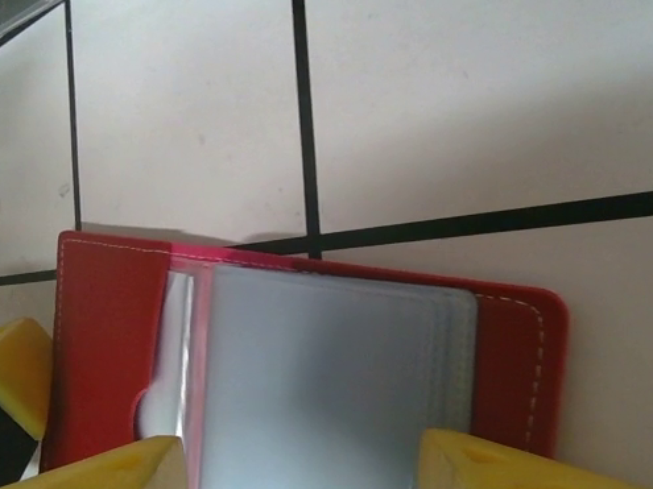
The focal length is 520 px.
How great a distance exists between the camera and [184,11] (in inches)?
5.89

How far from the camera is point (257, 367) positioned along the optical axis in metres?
0.123

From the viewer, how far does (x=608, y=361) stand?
90 millimetres

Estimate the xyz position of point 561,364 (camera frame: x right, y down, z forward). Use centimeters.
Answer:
(4.1, 2.1, 9.2)

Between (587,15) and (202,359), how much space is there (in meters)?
0.110

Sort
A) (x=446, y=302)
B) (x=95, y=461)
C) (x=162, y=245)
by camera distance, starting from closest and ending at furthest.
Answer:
(x=95, y=461) → (x=446, y=302) → (x=162, y=245)

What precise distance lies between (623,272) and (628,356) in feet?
0.046

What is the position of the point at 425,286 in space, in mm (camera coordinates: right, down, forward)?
(19, 8, 104)

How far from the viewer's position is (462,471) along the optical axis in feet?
0.240

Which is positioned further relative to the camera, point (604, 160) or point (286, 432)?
point (286, 432)

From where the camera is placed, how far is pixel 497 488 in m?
0.069

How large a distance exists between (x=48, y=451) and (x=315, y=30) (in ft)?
0.529

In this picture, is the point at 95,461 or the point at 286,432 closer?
the point at 95,461

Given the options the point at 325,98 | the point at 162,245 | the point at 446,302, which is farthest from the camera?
the point at 162,245

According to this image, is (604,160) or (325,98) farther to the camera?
(325,98)

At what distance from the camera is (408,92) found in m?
0.111

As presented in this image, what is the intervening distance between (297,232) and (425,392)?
0.048 metres

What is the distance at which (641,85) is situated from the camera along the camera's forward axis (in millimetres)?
89

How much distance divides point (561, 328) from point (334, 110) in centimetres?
6.6

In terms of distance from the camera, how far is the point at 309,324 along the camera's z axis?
4.57 inches

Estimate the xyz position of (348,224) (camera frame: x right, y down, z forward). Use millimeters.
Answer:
(5, -4, 118)

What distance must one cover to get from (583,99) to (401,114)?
34mm

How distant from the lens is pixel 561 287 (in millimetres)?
94
